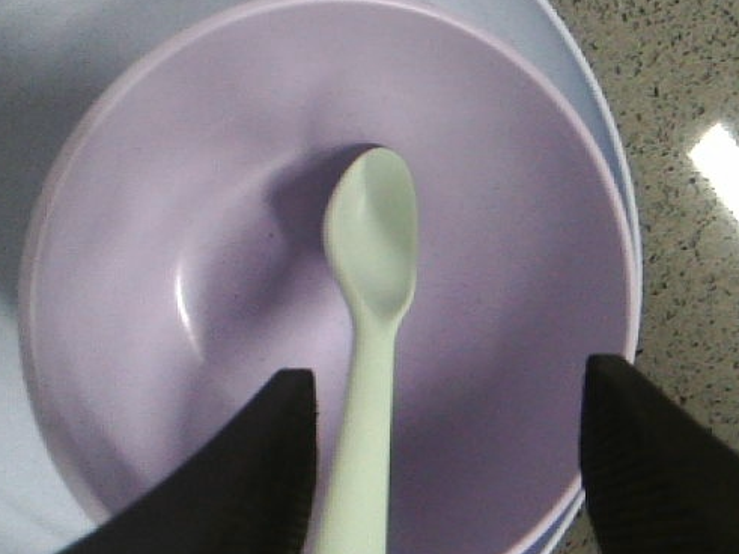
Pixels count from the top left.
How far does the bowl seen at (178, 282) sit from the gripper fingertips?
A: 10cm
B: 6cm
A
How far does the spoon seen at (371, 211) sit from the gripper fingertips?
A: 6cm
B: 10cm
B
